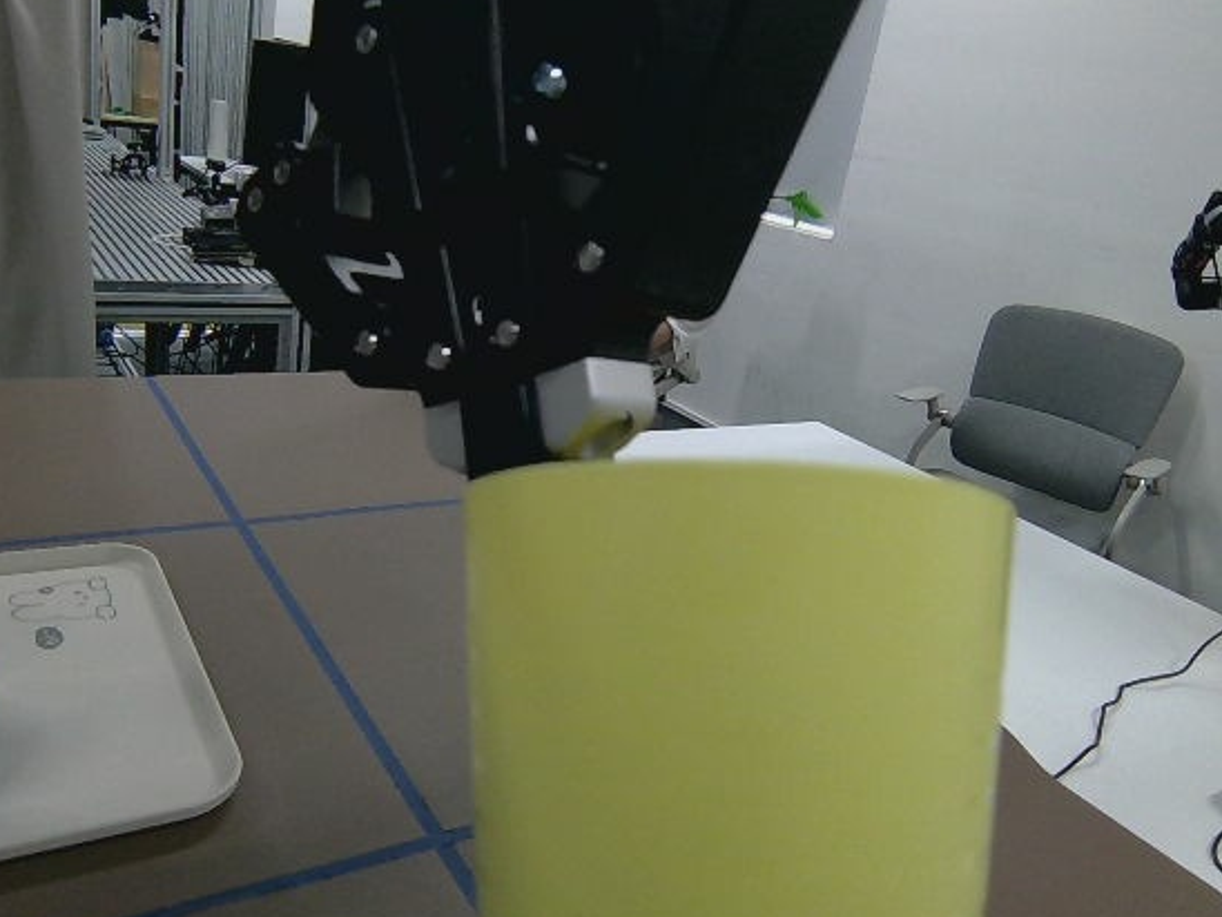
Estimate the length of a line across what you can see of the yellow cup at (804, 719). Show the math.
Real span ≈ 6.9 cm
Edges: (473, 719), (1000, 719)
Span in the image = 1000 − 473 = 527 px
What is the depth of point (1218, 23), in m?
2.259
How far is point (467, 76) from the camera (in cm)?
18.6
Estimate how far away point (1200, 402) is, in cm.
233.0
